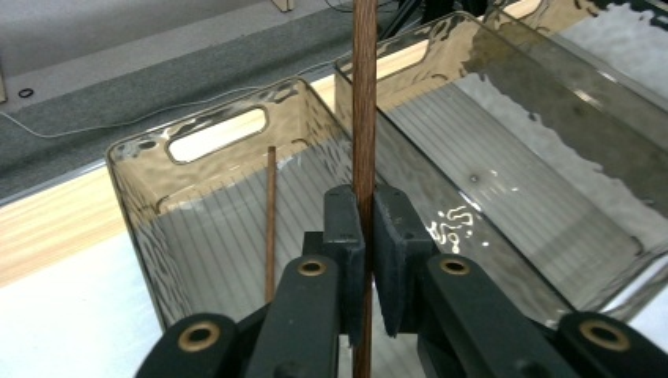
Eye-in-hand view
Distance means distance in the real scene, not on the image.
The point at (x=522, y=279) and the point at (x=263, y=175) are twenty-two centimetres apart.
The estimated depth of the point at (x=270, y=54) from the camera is one hundred forty-four centimetres.
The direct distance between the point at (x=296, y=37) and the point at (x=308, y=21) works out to thirteen centimetres.
